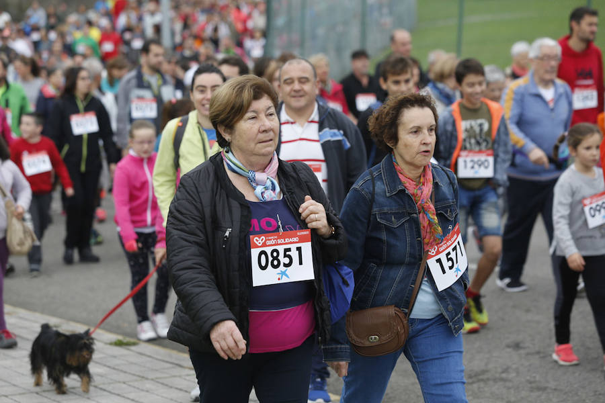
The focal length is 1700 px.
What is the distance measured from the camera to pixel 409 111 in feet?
26.3

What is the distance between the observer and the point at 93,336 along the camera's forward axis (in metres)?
14.5

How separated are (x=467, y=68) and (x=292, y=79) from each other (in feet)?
10.7

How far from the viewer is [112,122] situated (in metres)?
27.1

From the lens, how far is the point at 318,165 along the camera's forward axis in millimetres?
11070

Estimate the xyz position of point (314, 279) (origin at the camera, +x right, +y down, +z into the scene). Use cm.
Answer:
(5, 32, 695)

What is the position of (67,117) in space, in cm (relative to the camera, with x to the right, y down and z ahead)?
(-287, -103, 2084)

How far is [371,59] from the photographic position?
112 feet

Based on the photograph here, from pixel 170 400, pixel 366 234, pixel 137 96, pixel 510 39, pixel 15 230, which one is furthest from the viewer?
pixel 510 39

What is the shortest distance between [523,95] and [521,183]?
879 millimetres

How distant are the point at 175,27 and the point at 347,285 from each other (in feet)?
181

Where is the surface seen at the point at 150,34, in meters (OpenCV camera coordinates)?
(-4.94, -5.42, 55.31)

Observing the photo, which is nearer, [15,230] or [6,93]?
[15,230]

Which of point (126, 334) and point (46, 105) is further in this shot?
point (46, 105)

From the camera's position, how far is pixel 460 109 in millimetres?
14187

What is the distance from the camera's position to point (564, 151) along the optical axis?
1609 cm

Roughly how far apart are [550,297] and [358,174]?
5425 mm

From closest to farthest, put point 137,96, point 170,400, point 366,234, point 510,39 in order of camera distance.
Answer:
point 366,234, point 170,400, point 137,96, point 510,39

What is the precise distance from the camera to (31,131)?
2002 cm

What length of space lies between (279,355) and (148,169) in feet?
25.9

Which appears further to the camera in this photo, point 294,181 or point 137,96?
point 137,96

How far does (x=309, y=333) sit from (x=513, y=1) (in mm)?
26799

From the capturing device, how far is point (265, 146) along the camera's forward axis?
23.0 feet
